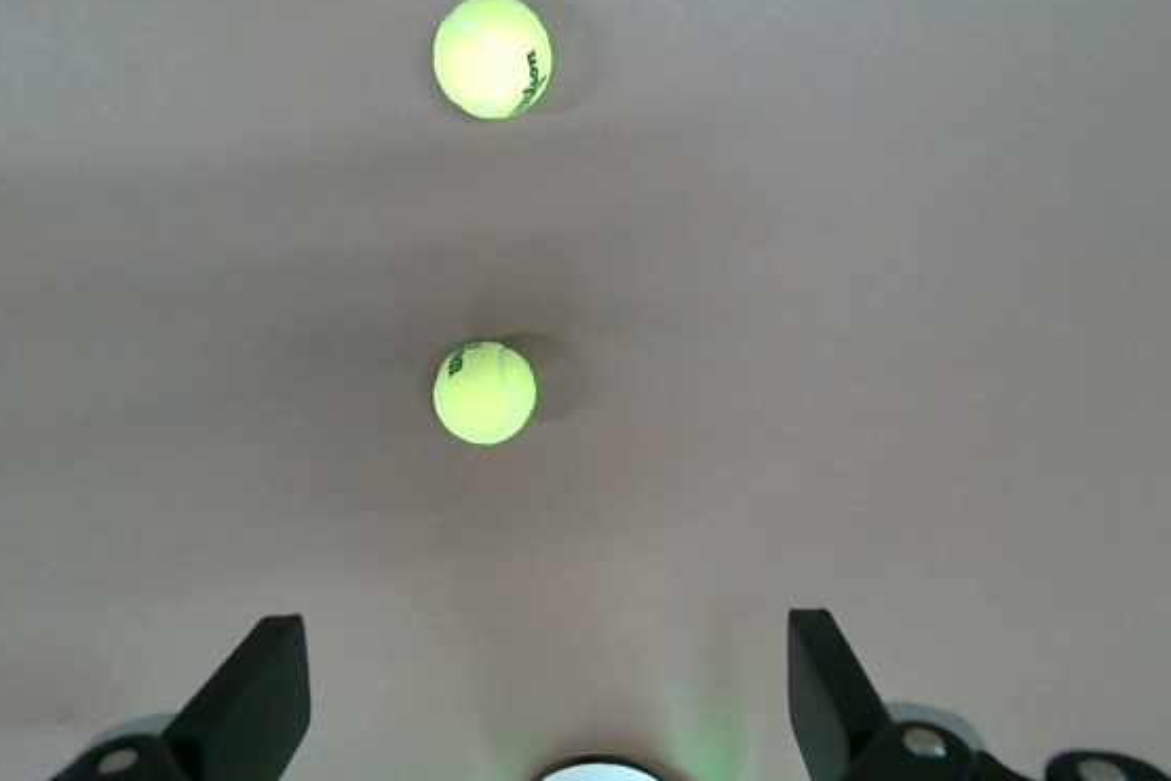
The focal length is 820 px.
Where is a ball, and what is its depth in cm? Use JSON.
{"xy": [492, 49], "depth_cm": 44.4}
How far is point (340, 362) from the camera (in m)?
0.573
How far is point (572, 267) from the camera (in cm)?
54.7
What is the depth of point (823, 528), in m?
0.613
